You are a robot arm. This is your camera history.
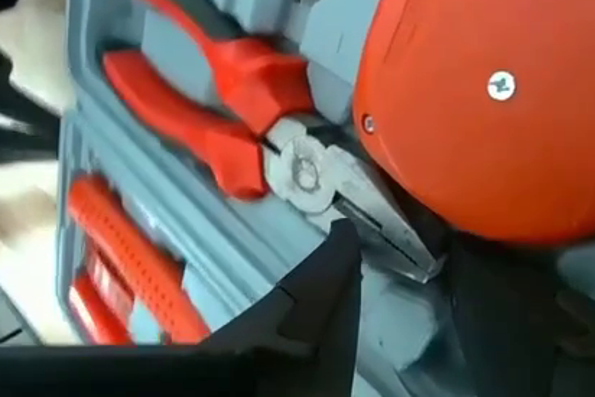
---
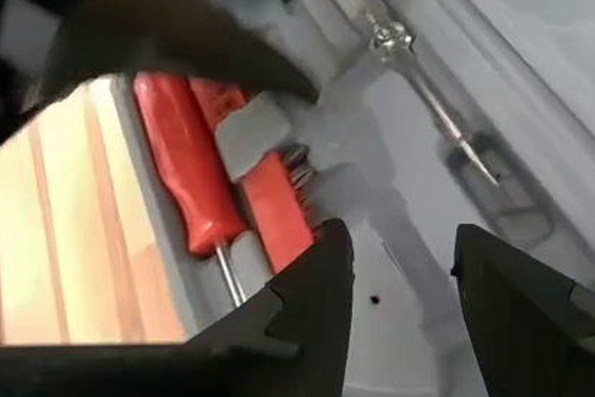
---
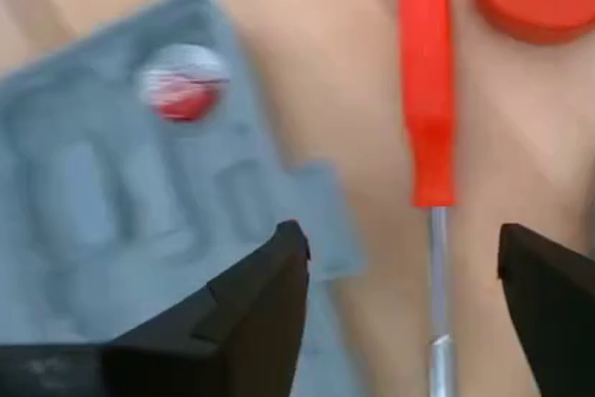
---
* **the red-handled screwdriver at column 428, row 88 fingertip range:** 8 cm
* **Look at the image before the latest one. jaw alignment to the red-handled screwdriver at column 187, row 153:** 7 cm left and 0 cm up
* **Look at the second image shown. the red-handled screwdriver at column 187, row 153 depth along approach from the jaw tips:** 6 cm
